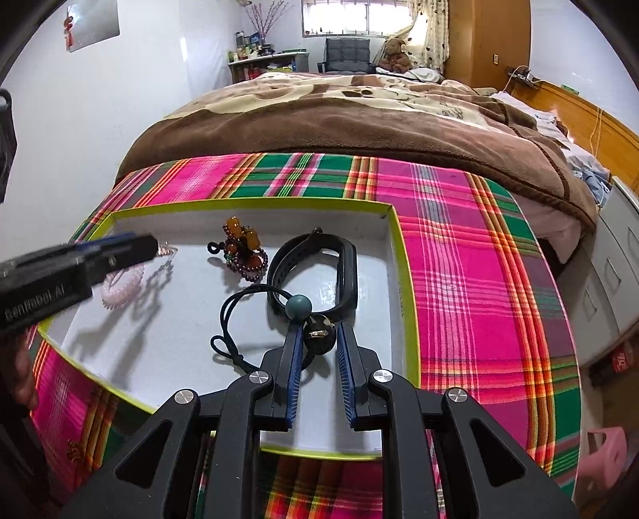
### Which horizontal direction should the plaid cloth at x=491, y=317 be moved so that it is in the centre of the image, not off to one side?
A. right B. left
B

### When the yellow-rimmed white tray at x=145, y=350 is moved to the plaid cloth at x=491, y=317, does it go right or left in the photo?
A. right B. left
A

### Does the teal bead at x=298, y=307 come in wider than 3 centimetres?
A. No B. Yes
A

### the spot where the plaid cloth at x=491, y=317 is: what camera-relative move (left/right, up/down, forward/back) gets the teal bead at x=298, y=307 there?
A. 12.8 centimetres to the left, then 1.5 centimetres down, then 1.6 centimetres forward B. 12.8 centimetres to the right, then 1.5 centimetres down, then 1.6 centimetres forward
B

